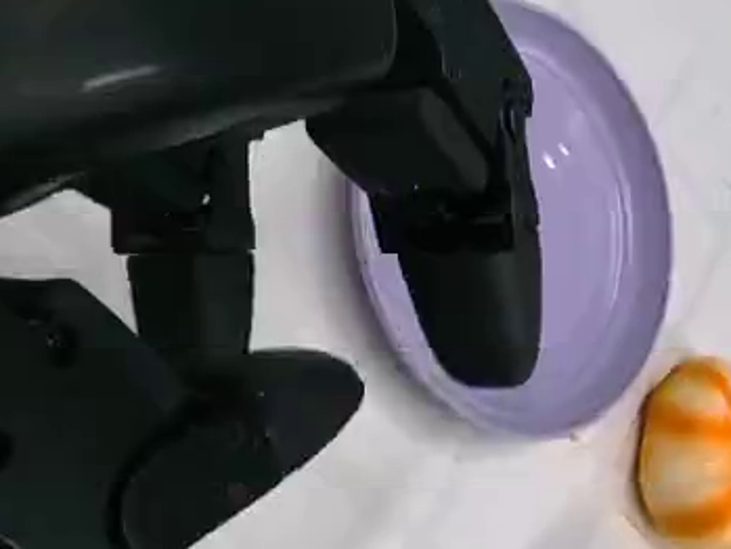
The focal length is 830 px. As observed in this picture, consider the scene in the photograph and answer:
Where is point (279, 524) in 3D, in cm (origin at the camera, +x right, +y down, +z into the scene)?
(-3.2, 9.4, 31.1)

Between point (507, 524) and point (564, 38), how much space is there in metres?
0.236

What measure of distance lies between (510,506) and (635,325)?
11.2cm

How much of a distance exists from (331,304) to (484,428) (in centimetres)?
8.4

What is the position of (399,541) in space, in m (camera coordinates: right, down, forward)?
(0.014, 0.111, 0.341)

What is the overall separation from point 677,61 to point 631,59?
4.8cm

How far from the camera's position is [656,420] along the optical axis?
43.2cm

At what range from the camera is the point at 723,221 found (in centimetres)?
51.1

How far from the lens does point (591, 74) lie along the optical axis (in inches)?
16.28

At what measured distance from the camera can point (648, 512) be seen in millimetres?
428

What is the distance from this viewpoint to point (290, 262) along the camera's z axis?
0.325 m

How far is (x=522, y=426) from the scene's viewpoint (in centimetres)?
36.0

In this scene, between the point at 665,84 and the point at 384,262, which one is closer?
the point at 384,262

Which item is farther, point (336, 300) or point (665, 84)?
point (665, 84)

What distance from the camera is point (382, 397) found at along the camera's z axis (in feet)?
1.128

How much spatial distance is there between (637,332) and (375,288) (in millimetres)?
159

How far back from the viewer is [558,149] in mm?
410

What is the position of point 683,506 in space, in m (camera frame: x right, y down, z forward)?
(0.164, 0.120, 0.416)

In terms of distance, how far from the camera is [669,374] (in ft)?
1.512

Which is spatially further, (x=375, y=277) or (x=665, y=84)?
(x=665, y=84)

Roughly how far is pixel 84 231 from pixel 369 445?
139 millimetres
